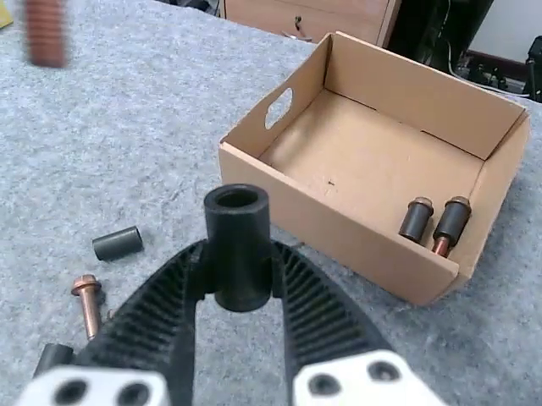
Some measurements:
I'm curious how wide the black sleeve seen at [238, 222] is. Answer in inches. 0.8 inches
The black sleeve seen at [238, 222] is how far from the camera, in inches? 4.6 inches
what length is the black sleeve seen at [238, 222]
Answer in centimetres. 4.4 centimetres
